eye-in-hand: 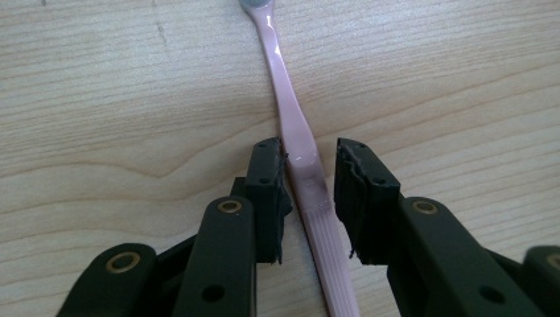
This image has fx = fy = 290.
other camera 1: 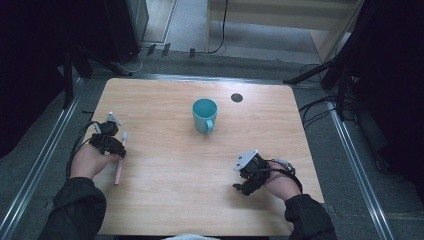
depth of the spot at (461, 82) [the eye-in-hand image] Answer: 0.114 meters
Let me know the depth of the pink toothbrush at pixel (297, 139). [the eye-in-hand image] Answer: 0.107 meters
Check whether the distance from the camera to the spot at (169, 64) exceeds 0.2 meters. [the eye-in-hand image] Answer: no
